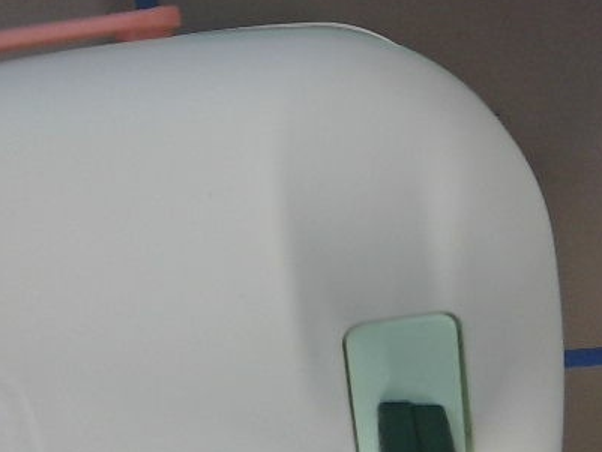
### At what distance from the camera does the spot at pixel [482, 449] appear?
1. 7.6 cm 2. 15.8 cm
2.

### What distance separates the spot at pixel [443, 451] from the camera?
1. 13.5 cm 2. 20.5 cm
1.

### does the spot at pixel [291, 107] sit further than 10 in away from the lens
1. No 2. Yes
1.

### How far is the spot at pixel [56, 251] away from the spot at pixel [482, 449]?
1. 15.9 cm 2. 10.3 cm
2.

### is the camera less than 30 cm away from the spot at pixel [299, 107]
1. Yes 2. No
1.

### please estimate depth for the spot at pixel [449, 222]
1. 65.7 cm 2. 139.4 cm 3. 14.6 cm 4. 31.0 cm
3.

